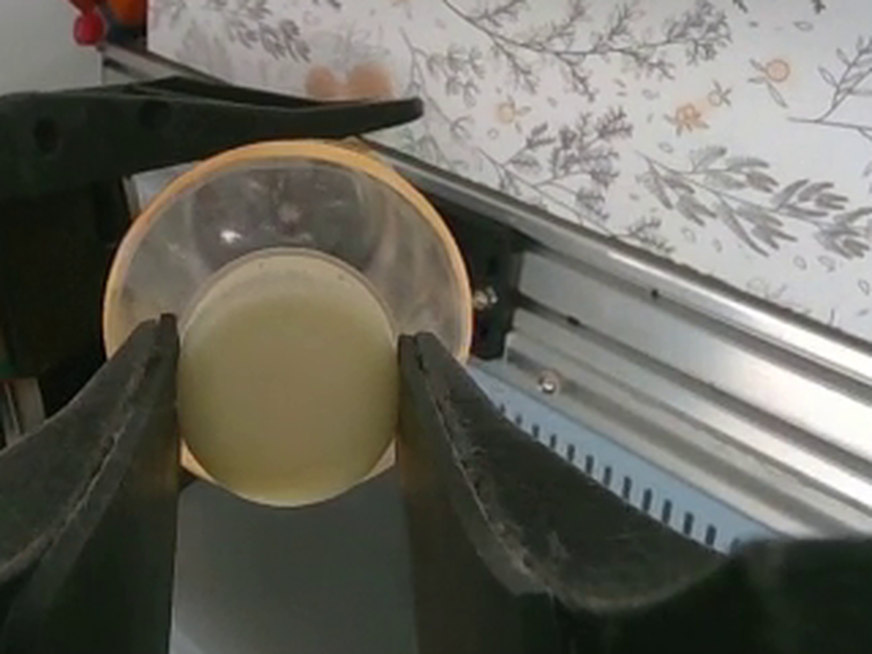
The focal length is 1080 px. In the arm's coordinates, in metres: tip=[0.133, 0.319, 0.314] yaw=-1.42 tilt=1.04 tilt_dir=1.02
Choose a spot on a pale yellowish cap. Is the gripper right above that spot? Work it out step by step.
Pale yellowish cap: pixel (282, 369)
Where the gripper would land: (295, 348)
Gap right in the image ≈ 0.003 m
Gap up in the image ≈ -0.001 m
Image right, in the arm's axes = (cos(yaw), sin(yaw)) = (cos(-1.42), sin(-1.42)) = (0.150, -0.989)
Image up, in the arm's axes = (-sin(yaw), cos(yaw)) = (0.989, 0.150)
Move = gap right · image right + gap up · image up = 0.003 · (0.150, -0.989) + (-0.001) · (0.989, 0.150) = (-0.001, -0.003) m
Goal = tip + move = (0.133, 0.319) + (-0.001, -0.003) = (0.132, 0.316) m
Length of the move = √((-0.001)² + (-0.003)²) = 0.003 m
Lined up (within 0.02 m)? 0.003 < 0.02, so yes
